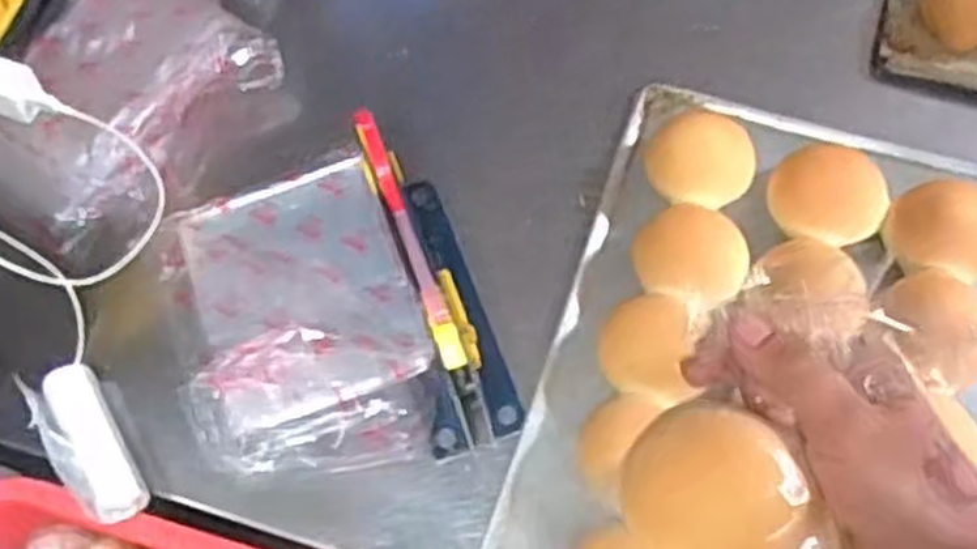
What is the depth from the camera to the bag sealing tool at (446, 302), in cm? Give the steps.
Edge pixels: (365, 108), (451, 457)
Physical size across the line of sight ~ 24.6 cm
Size in the image = sqrt((451 - 365)**2 + (457 - 108)**2) = 359 px
Focal length ~ 1020 px
Depth = focal length * physical size / size in the image = 1020 * 24.6 / 359 = 69.9 cm
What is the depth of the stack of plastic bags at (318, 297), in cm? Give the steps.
Edge pixels: (340, 159), (338, 472)
Physical size across the line of sight ~ 22.5 cm
Size in the image = sqrt((340 - 338)**2 + (472 - 159)**2) = 313 px
Depth = focal length * physical size / size in the image = 1020 * 22.5 / 313 = 73.3 cm
